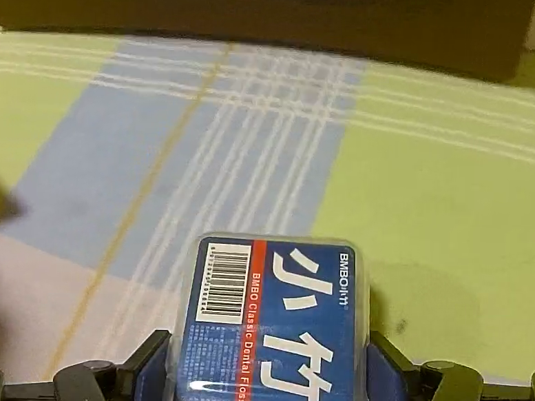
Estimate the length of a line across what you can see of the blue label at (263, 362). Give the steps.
Actual size ≈ 4.3 cm
Edge pixels: (179, 358), (355, 367)
Size in pixels = √((355 − 179)² + (367 − 358)²) = 176 px
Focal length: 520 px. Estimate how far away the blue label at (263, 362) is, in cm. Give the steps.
Distance = focal length × actual size / size in pixels = 520 × 4.3 / 176 = 12.7 cm
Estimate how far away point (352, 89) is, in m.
0.237
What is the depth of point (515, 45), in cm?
20.7
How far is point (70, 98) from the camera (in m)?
0.263
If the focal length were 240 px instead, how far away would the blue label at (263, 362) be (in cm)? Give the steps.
Distance = focal length × actual size / size in pixels = 240 × 4.3 / 176 = 5.9 cm
